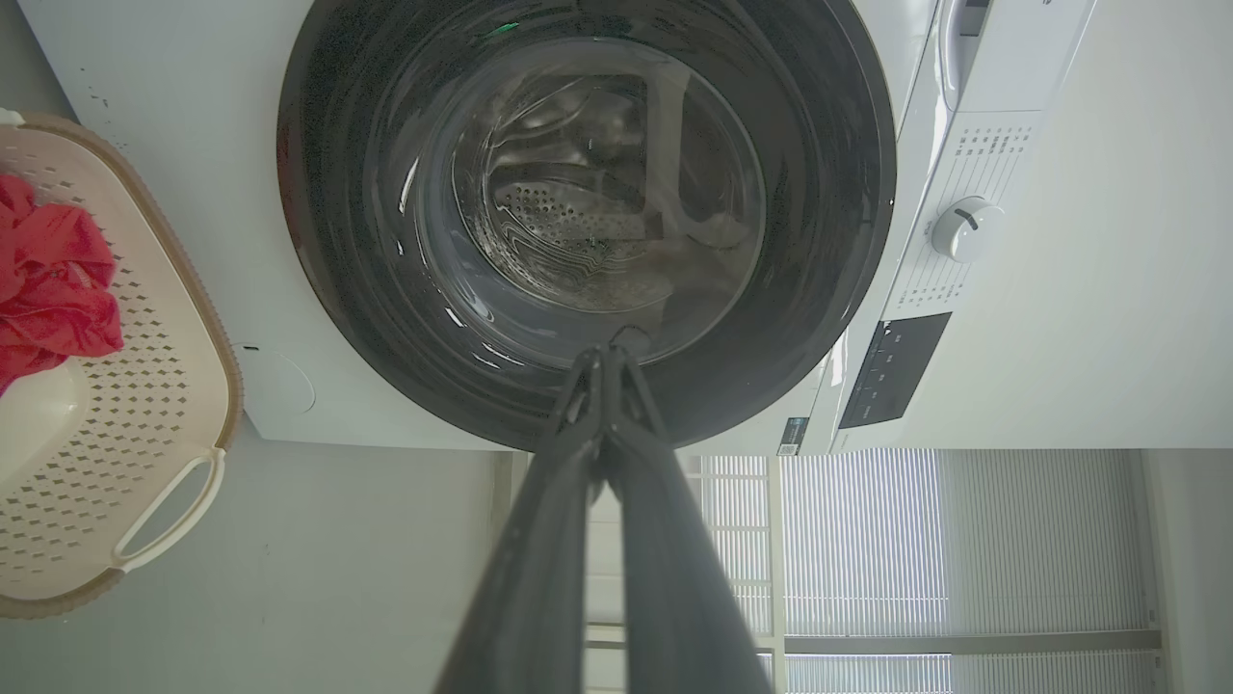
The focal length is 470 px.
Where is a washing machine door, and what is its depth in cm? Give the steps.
Location: (338, 240)
Opposite edges: (289, 226), (887, 226)
Size in pixels = 887 − 289 = 598 px
True size ≈ 49.3 cm
Depth = focal length × true size ÷ size in pixels = 470 × 49.3 ÷ 598 = 38.7 cm
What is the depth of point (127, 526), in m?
0.353
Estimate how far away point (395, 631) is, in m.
1.047
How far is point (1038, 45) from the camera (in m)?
0.330
